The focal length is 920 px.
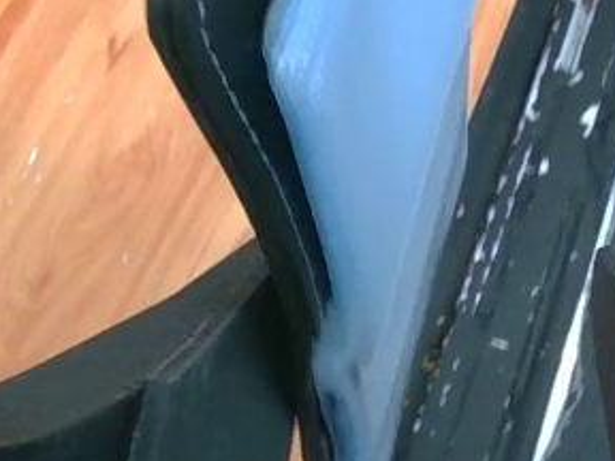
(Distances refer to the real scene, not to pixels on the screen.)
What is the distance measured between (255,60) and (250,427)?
54 mm

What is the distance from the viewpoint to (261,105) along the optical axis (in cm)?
9.4

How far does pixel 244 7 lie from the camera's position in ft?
0.29

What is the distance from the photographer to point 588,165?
509 mm

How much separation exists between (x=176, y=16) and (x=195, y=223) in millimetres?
424

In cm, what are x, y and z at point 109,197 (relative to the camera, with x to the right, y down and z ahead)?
(-10.3, -1.9, 51.0)

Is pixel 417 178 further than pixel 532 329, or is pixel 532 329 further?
pixel 532 329

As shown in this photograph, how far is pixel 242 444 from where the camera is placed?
0.12 m

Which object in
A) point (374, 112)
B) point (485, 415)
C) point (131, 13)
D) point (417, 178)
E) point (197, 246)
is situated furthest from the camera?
point (131, 13)

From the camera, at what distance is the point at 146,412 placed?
0.09 meters

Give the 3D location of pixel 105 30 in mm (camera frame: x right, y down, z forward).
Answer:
(-114, -115, 542)

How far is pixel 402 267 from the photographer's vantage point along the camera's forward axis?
0.434 ft

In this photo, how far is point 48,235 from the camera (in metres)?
0.51

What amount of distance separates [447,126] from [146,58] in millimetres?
408

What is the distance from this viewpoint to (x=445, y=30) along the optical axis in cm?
14.2

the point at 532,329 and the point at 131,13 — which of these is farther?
the point at 131,13

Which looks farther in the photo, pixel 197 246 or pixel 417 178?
pixel 197 246

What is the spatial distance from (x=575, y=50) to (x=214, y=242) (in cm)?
23.9

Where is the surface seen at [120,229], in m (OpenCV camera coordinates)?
(-0.096, -0.002, 0.504)

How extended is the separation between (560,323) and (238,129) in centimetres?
41.7

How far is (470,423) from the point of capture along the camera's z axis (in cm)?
46.8

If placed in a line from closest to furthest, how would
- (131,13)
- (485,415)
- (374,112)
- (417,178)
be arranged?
(374,112) < (417,178) < (485,415) < (131,13)

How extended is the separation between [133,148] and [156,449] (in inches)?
17.53
